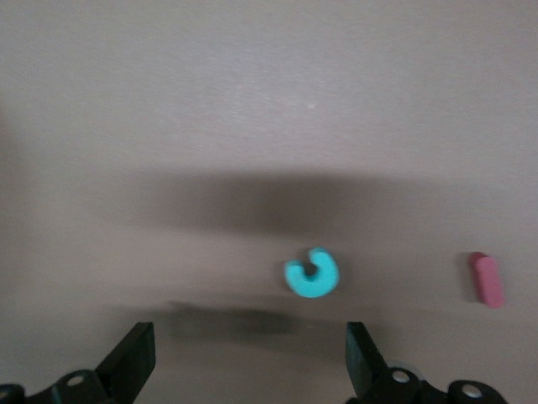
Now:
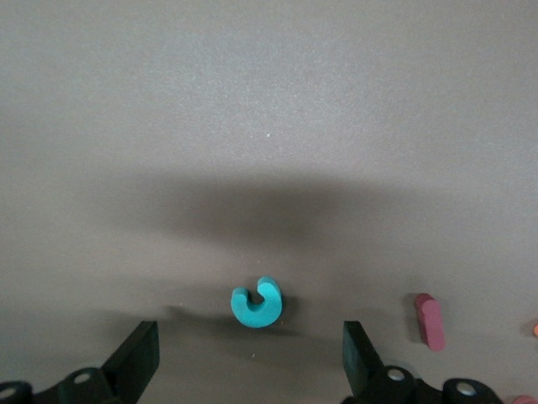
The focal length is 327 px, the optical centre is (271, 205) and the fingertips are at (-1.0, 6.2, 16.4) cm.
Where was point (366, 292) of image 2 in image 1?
[419, 256]
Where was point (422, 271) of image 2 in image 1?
[472, 232]
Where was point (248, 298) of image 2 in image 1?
[303, 268]
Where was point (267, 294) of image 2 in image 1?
[321, 263]
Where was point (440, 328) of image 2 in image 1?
[498, 285]
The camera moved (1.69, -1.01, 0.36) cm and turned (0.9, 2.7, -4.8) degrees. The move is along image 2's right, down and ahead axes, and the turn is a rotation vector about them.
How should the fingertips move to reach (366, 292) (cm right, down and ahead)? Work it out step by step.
Match in image 1: (419, 256)
Lens distortion: small
With the camera's turn undone = (419, 256) rotated by (-0.9, -2.7, 4.8) degrees = (396, 272)
Disparity in x = 396 - 366 = 30 px
Pixels from centre = 396 - 271 = 125 px
Depth = (focal length * move right - pixels from centre * move ahead) / disparity = (327 * 1.69 - 125 * 0.36) / 30 = (552.63 - 45) / 30 = 507.63 / 30 = 16.9 cm
Right of the camera = (x - centre x) * depth / focal length = (366 - 271) * 16.9 / 327 = 4.9 cm
Down from the camera = (y - centre y) * depth / focal length = (292 - 205) * 16.9 / 327 = 4.5 cm
From the fingertips = (right, down, depth) - fingertips = (4.9, 4.5, 16.9) - (-1.0, 6.2, 16.4) = (5.9, -1.7, 0.5) cm
Between the fingers? no
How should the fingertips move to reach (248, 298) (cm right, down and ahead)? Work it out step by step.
Match in image 1: (303, 268)
Lens distortion: small
With the camera's turn undone = (303, 268) rotated by (-0.9, -2.7, 4.8) degrees = (282, 275)
Disparity in x = 282 - 248 = 34 px
Pixels from centre = 282 - 271 = 11 px
Depth = (focal length * move right - pixels from centre * move ahead) / disparity = (327 * 1.69 - 11 * 0.36) / 34 = (552.63 - 3.96) / 34 = 548.67 / 34 = 16.1 cm
Right of the camera = (x - centre x) * depth / focal length = (248 - 271) * 16.1 / 327 = -1.1 cm
Down from the camera = (y - centre y) * depth / focal length = (298 - 205) * 16.1 / 327 = 4.6 cm
From the fingertips = (right, down, depth) - fingertips = (-1.1, 4.6, 16.1) - (-1.0, 6.2, 16.4) = (-0.1, -1.6, -0.3) cm
Between the fingers? maybe
